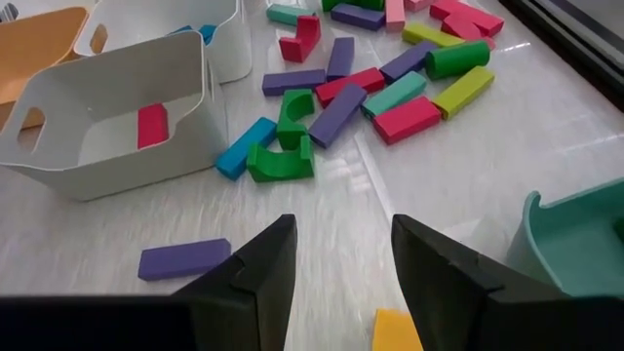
**Question:** To reach the purple block at pixel <183, 260>, how far do I go left or right, up or down, forward or back? Answer in a sentence.
**Answer:** Relative to the gripper's fingertips, the purple block at pixel <183, 260> is positioned 11.7 cm left, 10.5 cm down and 12.9 cm forward.

**Question:** Range to the yellow block at pixel <397, 330>? Answer in a sentence.
**Answer:** Seen from the camera, the yellow block at pixel <397, 330> lies at a depth of 21.6 cm.

**Question:** The yellow block at pixel <397, 330> sideways from the fingers: how far? Answer in a sentence.
**Answer:** Seen from the wrist camera, the yellow block at pixel <397, 330> is offset from the fingertips by 4.9 cm right.

**Question:** State the up/down offset of the yellow block at pixel <397, 330> from the gripper's pointing line in the gripper frame. Answer in a sentence.
**Answer:** Seen from the wrist camera, the yellow block at pixel <397, 330> sits off the gripper axis vertically, at 11.8 cm down.

